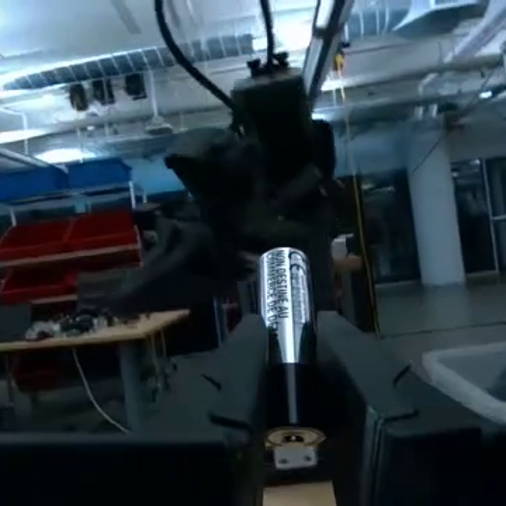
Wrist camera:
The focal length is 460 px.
depth of the silver battery - 11 cm
